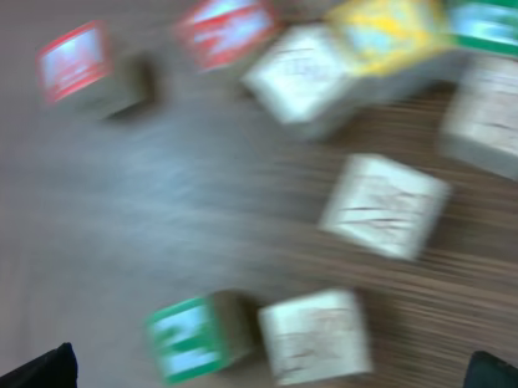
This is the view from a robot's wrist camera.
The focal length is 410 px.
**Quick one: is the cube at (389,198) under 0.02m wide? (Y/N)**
N

